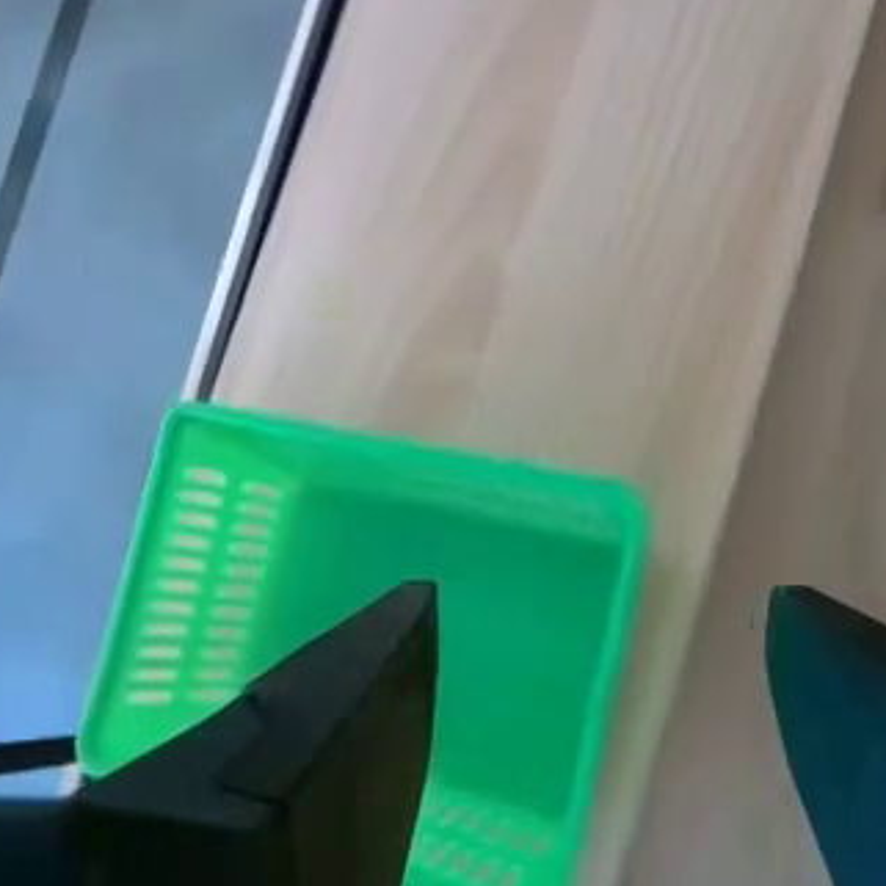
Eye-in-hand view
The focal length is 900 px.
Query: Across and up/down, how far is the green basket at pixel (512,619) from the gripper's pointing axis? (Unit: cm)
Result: left 1.9 / down 8.8
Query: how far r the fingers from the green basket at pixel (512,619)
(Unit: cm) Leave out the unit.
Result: 18.2
